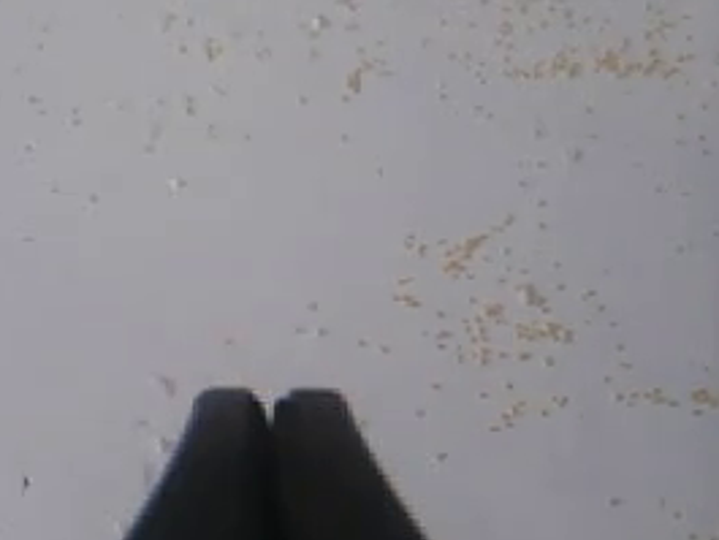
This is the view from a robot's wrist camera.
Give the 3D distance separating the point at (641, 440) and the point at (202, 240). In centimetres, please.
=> 13.1
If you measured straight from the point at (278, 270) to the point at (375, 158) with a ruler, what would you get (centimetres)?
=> 4.6
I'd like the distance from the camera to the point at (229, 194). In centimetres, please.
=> 38.6
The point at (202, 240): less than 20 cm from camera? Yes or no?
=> no
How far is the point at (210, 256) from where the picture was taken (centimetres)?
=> 37.9
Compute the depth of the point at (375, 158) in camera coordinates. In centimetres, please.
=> 39.4
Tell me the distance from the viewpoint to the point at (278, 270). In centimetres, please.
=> 37.9
